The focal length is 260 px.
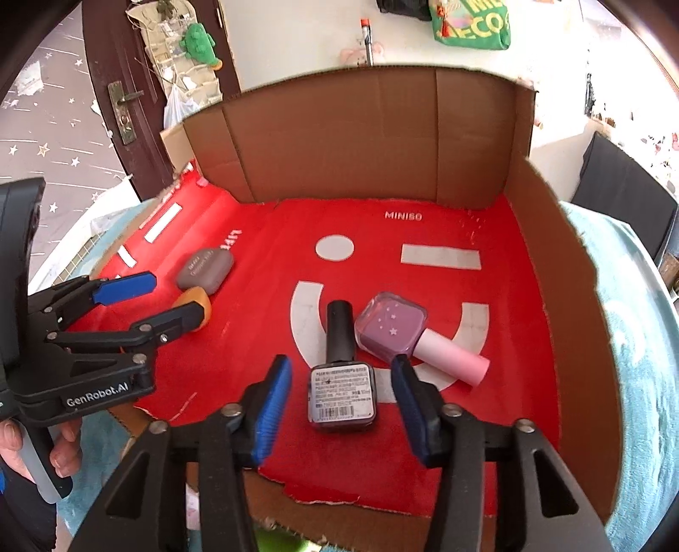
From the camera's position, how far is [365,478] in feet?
0.34

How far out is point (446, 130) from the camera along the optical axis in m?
0.17

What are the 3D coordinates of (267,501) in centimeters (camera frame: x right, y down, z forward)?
(-3.1, 8.7, 8.1)

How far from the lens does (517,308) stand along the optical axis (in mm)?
142

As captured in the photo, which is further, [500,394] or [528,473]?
[500,394]

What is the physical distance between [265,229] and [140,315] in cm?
15.4

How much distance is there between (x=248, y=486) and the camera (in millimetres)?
90

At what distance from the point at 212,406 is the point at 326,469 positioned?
0.08 m

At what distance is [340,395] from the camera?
11.8 centimetres

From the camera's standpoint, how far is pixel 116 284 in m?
0.14

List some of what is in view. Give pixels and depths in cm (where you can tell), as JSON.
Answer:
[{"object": "dark nail-polish bottle", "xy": [342, 392], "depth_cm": 11.9}, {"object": "pink cap", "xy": [453, 357], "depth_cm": 12.6}, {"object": "dark door", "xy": [123, 97]}]

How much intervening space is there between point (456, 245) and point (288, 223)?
16.0cm

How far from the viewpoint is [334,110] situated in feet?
0.62

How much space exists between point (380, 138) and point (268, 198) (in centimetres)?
15.1

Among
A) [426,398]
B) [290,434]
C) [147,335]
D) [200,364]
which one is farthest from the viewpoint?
[200,364]

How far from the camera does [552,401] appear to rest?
9.0cm

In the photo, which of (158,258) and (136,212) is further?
(136,212)

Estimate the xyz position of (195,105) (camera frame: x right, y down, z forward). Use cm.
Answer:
(-53.4, -70.0, 66.0)
